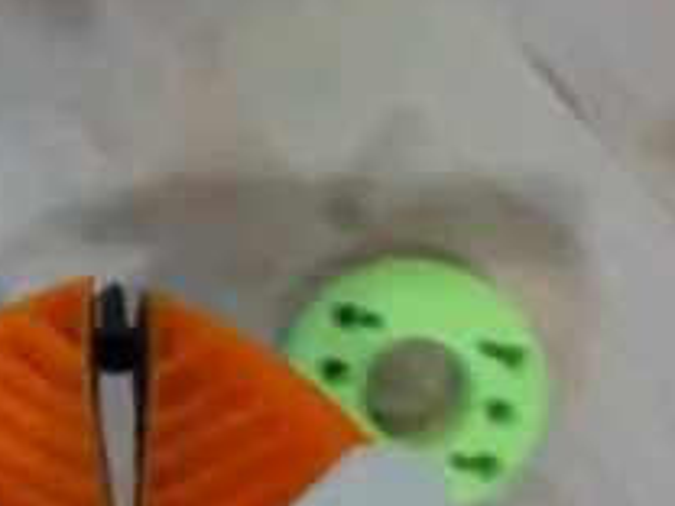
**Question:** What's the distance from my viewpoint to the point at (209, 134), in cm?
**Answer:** 42.5

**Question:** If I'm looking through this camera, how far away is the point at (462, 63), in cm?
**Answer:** 43.9

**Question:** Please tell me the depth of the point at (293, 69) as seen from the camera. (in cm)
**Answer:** 42.9

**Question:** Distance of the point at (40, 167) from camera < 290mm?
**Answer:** Nope.

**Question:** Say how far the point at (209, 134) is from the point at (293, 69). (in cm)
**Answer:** 3.8

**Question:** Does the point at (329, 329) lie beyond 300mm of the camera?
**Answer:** Yep.

